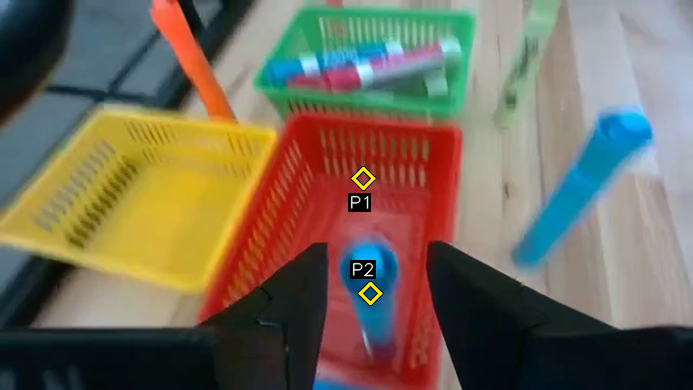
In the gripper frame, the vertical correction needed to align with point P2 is 0.7 cm down.
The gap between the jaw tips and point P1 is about 15.9 cm.
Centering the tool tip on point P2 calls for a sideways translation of 0.4 cm left.
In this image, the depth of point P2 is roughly 10.4 cm.
